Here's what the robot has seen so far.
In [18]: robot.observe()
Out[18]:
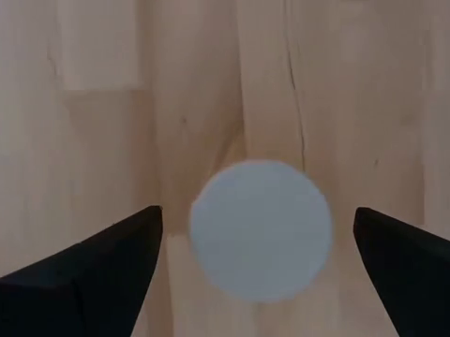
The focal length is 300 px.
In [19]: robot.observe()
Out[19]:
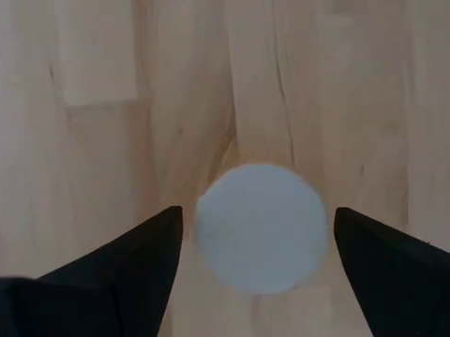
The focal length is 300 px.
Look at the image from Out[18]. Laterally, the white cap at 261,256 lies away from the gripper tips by 2 millimetres to the left.
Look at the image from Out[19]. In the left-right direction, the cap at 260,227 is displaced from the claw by 2 millimetres to the left.
